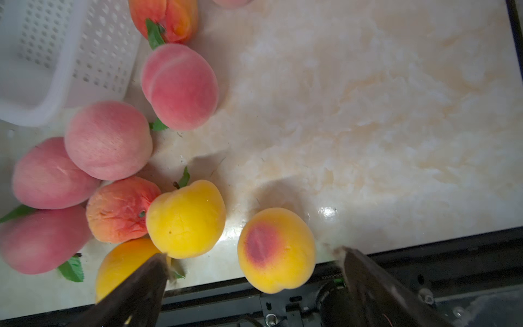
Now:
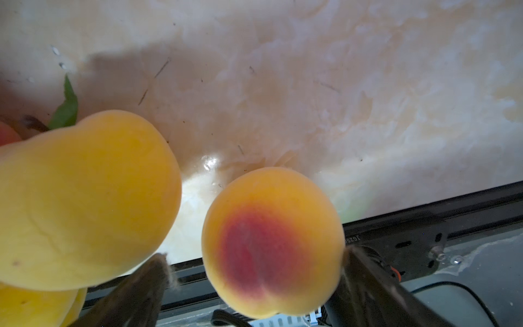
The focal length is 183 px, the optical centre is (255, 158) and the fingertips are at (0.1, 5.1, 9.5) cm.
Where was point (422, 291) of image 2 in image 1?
out of view
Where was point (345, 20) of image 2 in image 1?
[307, 135]
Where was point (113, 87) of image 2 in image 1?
[200, 170]
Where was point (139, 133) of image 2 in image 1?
[211, 189]
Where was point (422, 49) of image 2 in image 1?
[355, 144]
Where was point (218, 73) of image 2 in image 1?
[246, 162]
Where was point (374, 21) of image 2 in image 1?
[322, 134]
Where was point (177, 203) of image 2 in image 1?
[223, 224]
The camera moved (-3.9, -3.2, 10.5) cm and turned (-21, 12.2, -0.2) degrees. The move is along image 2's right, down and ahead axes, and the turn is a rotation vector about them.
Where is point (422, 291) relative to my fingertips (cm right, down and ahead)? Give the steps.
Match in image 1: out of view, so can't triangulate
Depth ≈ 21.4 cm
Right of the camera ≈ 19.5 cm
Down from the camera ≈ 14.6 cm
Offset = (right, down, depth) − fingertips = (19.5, 14.6, 21.4) − (0.1, 5.1, 9.5) = (19.4, 9.5, 11.9) cm
Would closing now pinch that exact spot? no
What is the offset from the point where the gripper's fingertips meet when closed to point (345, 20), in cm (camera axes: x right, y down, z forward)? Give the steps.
Match in image 1: (307, 135)
Lens distortion: small
Without the rotation = (307, 135) rotated by (21, -12.2, 0.2) degrees = (270, 62)
Shift in x = 270 − 345 = -75 px
Pixels from centre = 270 − 255 = 15 px
Depth = (focal length × move right − pixels from centre × move ahead) / shift = (183 × (-3.9) − 15 × 10.5) / (-75) = (-713.7 − 157.5) / (-75) = -871.2 / (-75) = 11.6 cm
Right of the camera ≈ 5.7 cm
Down from the camera ≈ -8.1 cm
Offset = (right, down, depth) − fingertips = (5.7, -8.1, 11.6) − (0.1, 5.1, 9.5) = (5.6, -13.2, 2.1) cm
Would closing now pinch that exact spot? no
